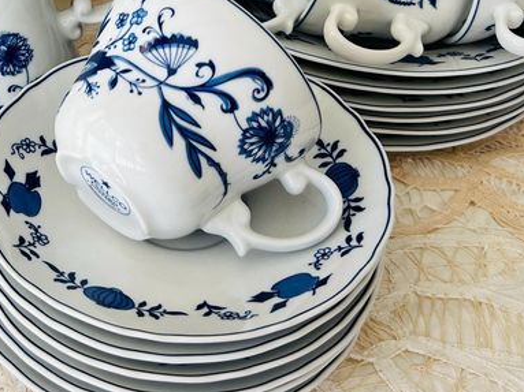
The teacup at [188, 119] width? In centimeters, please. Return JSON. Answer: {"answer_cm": 9.0}
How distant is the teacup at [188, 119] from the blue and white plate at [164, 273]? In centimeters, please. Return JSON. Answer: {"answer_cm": 6.0}
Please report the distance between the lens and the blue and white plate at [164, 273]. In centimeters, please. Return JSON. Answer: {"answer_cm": 63.8}
